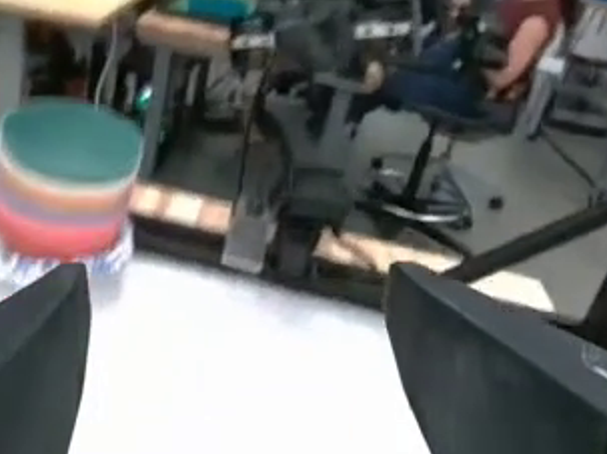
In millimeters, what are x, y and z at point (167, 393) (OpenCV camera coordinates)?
(-130, 158, 614)

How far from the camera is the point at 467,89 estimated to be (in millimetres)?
2562

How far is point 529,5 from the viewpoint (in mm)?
2723

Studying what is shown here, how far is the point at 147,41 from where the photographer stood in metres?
1.97

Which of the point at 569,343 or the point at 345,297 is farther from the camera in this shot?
the point at 345,297

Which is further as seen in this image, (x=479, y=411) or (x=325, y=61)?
(x=325, y=61)

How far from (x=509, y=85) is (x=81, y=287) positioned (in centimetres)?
276.3

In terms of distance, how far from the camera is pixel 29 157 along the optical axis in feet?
2.07

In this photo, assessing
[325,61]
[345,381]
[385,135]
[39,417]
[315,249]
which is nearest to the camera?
[39,417]

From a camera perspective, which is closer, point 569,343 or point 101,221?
point 569,343

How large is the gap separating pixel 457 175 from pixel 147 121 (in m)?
2.02

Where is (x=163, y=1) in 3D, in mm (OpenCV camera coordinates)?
(-530, -860, 2367)

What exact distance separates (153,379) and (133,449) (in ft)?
0.30

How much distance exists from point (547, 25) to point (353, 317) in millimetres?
2261

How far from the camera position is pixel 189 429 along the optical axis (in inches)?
22.87

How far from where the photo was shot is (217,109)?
3.22 meters

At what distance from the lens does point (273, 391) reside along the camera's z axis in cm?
66.1

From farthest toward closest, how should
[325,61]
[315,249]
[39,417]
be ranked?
[315,249], [325,61], [39,417]

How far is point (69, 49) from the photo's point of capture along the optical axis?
99.67 inches

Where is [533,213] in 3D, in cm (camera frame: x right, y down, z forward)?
(112.6, -7.8, 352.5)

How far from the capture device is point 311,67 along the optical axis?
1.880 feet

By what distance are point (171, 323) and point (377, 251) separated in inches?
14.51

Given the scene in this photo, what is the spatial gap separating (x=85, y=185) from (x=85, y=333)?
553 millimetres
